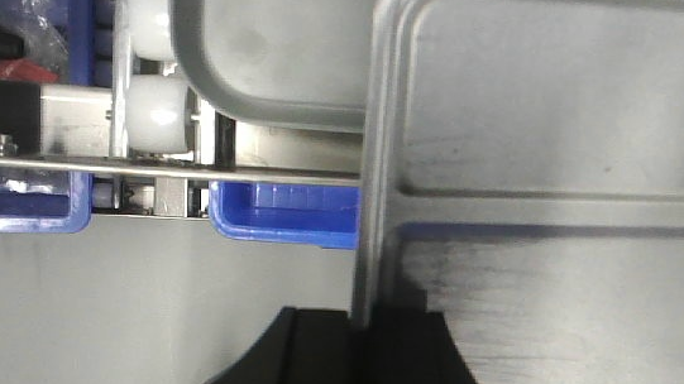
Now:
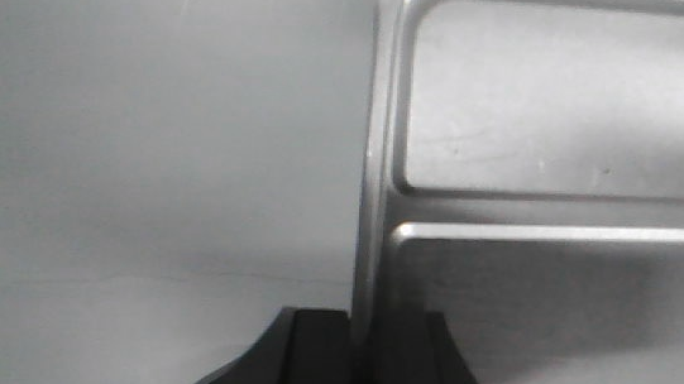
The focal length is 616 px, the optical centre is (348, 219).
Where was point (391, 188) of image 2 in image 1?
[390, 189]
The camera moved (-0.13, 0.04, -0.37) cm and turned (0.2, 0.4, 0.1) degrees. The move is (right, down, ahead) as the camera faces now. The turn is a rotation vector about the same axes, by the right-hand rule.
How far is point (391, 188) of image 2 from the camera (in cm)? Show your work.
In image 1: (390, 189)
Lens distortion: small
Without the rotation = (390, 189) rotated by (-0.2, -0.4, -0.1) degrees = (386, 191)
Parallax in x = 386 - 391 = -5 px, too small to triangulate
Depth ≈ 12.3 cm
